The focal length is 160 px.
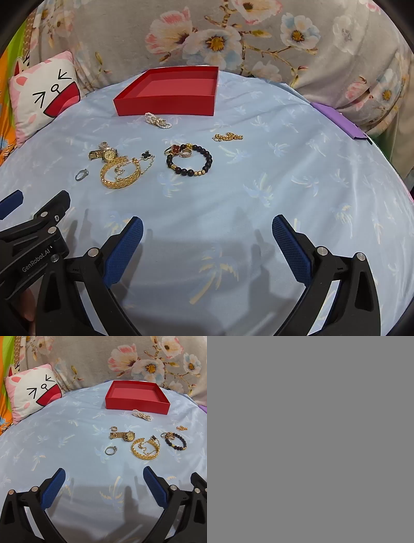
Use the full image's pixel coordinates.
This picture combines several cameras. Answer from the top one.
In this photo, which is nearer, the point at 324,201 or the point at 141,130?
the point at 324,201

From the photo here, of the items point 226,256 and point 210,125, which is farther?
point 210,125

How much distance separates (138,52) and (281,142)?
0.594 metres

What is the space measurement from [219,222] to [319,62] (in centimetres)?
69.6

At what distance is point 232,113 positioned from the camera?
13.70 inches

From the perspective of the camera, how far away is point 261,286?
0.105m

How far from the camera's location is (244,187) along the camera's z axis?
0.611 feet

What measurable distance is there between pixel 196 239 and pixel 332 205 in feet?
0.591

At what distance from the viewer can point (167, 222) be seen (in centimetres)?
14.9

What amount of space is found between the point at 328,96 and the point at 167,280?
0.795m

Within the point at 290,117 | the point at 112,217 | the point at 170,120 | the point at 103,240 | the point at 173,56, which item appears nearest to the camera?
the point at 103,240

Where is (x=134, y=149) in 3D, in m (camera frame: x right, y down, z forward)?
(-0.118, -0.038, 0.235)

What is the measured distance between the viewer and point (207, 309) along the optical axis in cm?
9.2

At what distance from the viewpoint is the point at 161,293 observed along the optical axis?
98 mm

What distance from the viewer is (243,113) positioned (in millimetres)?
355

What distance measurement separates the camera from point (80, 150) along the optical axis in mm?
232

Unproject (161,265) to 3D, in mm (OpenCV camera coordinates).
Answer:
(-40, 78, 117)
